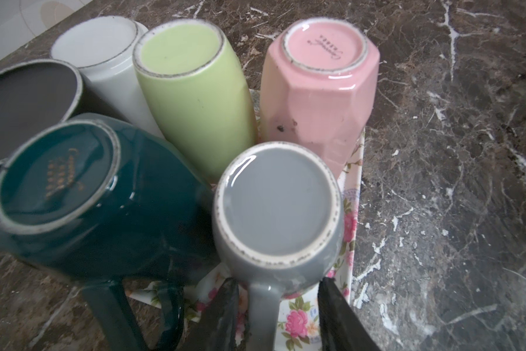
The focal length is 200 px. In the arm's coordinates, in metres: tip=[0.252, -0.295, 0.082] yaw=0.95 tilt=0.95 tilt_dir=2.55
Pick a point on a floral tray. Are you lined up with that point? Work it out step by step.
Floral tray: at (297, 336)
Where the gripper would land, going straight down: (278, 286)
Offset right in the image: about 0.012 m
Offset up in the image: about -0.030 m
Image right, in the arm's axes = (cos(yaw), sin(yaw)) = (cos(0.95), sin(0.95)) = (0.582, 0.813)
Image up, in the arm's axes = (-sin(yaw), cos(yaw)) = (-0.813, 0.582)
Move = offset right * image right + offset up * image up = 0.012 * (0.582, 0.813) + (-0.030) * (-0.813, 0.582) = (0.031, -0.008) m
Goal = tip + move = (0.252, -0.295) + (0.031, -0.008) = (0.283, -0.303) m
Length of the move = sqrt(0.031^2 + (-0.008)^2) = 0.032 m
Lined up (within 0.02 m)? 0.032 >= 0.02, so no
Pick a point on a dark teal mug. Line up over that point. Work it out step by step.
Dark teal mug: at (106, 202)
Where the gripper would land, going straight down: (278, 286)
Offset right in the image: about -0.063 m
Offset up in the image: about 0.026 m
Image right, in the arm's axes = (cos(yaw), sin(yaw)) = (cos(0.95), sin(0.95)) = (0.582, 0.813)
Image up, in the arm's axes = (-sin(yaw), cos(yaw)) = (-0.813, 0.582)
Move = offset right * image right + offset up * image up = -0.063 * (0.582, 0.813) + 0.026 * (-0.813, 0.582) = (-0.058, -0.036) m
Goal = tip + move = (0.252, -0.295) + (-0.058, -0.036) = (0.194, -0.331) m
Length of the move = sqrt((-0.058)^2 + (-0.036)^2) = 0.068 m
Lined up already (within 0.02 m)? 0.068 >= 0.02, so no
